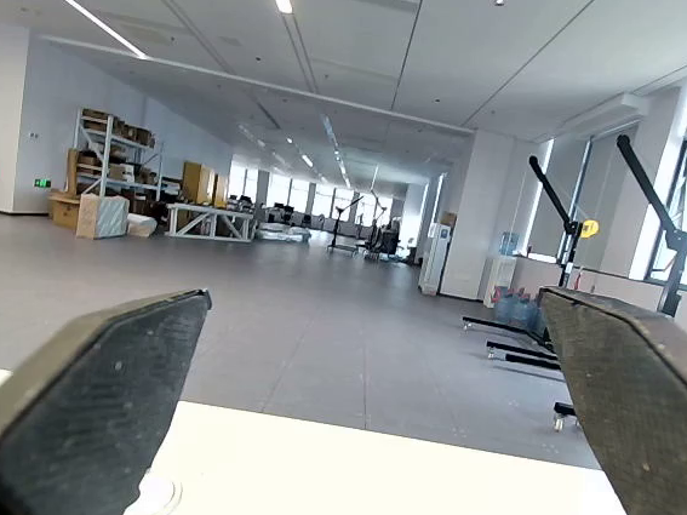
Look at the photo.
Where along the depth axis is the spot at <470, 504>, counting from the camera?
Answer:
0.304 metres.
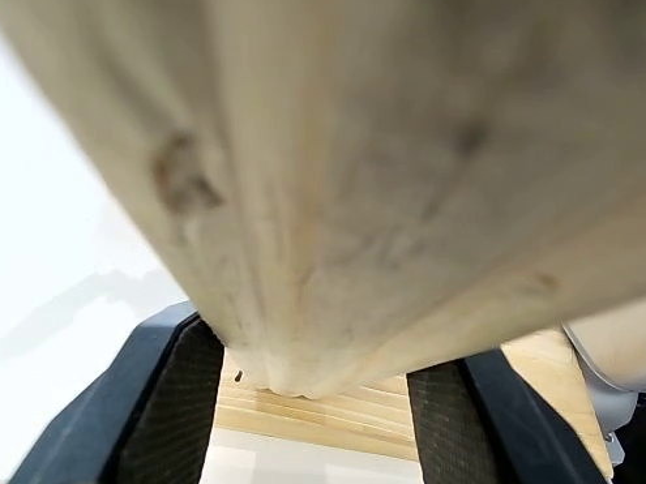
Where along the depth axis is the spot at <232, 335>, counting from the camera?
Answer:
0.080 metres.
